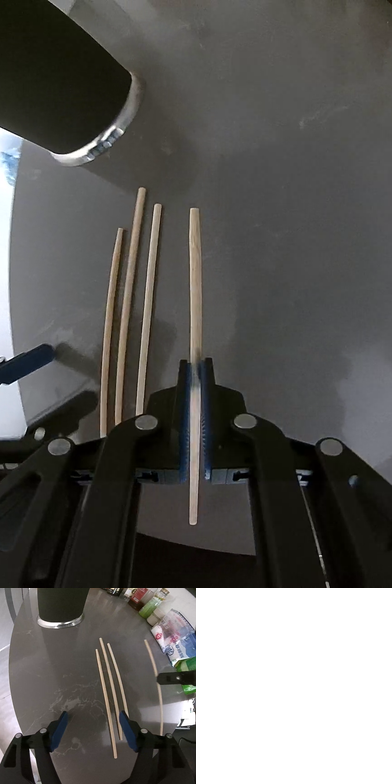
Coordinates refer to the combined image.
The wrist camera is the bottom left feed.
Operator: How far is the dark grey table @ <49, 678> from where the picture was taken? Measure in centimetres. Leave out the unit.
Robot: 12.8
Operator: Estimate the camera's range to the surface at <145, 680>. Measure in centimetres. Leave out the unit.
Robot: 18.6
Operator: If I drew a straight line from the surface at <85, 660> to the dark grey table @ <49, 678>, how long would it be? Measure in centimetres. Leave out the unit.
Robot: 6.7
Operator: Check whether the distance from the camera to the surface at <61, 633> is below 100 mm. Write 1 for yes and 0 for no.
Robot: 0
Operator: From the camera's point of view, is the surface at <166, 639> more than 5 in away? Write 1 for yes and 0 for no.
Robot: 1
